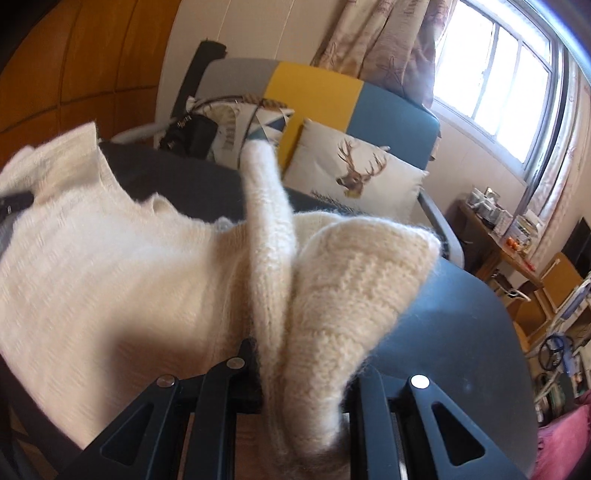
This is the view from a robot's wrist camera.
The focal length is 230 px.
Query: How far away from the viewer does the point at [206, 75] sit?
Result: 88 centimeters
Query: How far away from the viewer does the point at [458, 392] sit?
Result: 18 centimeters
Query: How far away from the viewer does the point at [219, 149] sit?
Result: 85 centimeters
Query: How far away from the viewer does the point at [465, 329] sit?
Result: 27 centimeters
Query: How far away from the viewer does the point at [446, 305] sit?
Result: 31 centimeters
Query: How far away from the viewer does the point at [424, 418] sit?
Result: 4 centimeters
